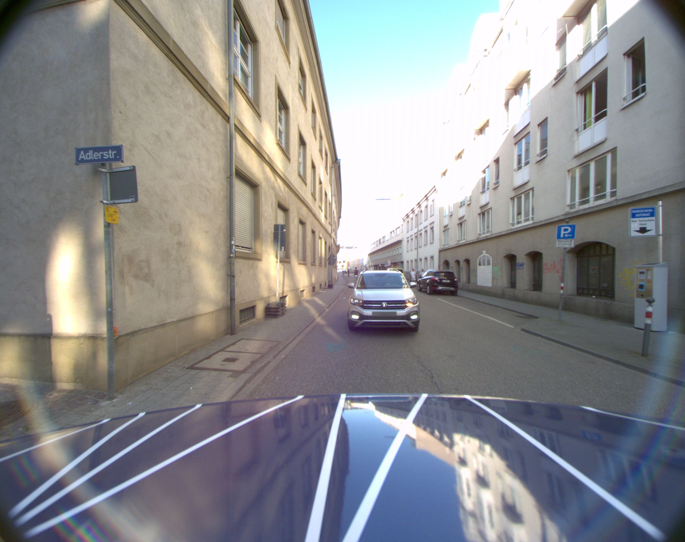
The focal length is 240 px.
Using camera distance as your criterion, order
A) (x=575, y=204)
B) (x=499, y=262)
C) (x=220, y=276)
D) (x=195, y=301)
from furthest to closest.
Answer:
(x=499, y=262) > (x=575, y=204) > (x=220, y=276) > (x=195, y=301)

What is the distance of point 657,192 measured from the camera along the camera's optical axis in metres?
6.09

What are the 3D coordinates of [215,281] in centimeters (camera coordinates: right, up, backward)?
(-273, -18, -512)

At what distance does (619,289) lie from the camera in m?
7.07

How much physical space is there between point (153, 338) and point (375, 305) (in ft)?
13.4

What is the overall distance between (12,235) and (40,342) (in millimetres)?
1399

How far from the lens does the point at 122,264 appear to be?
316cm

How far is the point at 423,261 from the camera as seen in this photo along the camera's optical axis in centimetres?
2869

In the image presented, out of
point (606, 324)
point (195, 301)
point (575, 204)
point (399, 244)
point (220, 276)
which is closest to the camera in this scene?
point (195, 301)

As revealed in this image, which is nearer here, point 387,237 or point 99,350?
point 99,350

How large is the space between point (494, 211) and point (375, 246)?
52.1 meters

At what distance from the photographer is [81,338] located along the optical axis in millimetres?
2978

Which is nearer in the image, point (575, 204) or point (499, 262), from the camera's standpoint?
point (575, 204)

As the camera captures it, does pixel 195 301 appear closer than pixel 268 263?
Yes

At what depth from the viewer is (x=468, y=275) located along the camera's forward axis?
17872 millimetres

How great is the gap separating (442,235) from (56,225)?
2372 centimetres

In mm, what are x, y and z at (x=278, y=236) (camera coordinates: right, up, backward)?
(-2091, 1204, -7738)

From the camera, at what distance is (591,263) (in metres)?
9.47

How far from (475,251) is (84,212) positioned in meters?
17.8

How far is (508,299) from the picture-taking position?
12.4m

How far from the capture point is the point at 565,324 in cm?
751

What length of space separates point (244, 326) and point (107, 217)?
4.19 meters

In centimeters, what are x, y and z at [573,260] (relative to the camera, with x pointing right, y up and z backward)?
(844, 50, -886)
